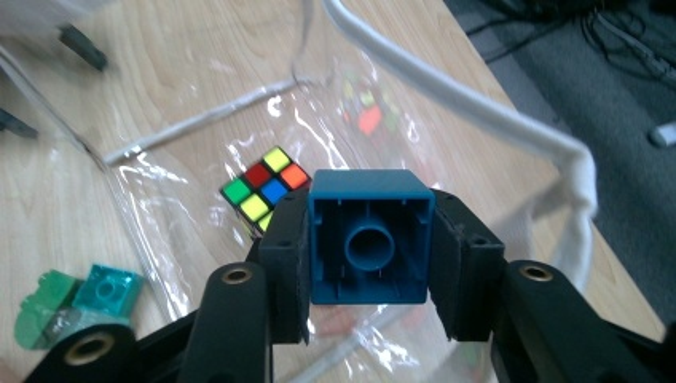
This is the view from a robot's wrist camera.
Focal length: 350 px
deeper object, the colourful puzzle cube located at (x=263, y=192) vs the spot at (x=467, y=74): spot at (x=467, y=74)
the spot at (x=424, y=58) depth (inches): 16
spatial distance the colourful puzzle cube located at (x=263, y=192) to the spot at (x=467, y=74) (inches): 11
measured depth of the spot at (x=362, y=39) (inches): 5
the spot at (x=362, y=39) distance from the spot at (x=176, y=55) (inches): 12
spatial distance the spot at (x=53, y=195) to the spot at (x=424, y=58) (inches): 15
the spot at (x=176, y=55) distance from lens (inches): 14
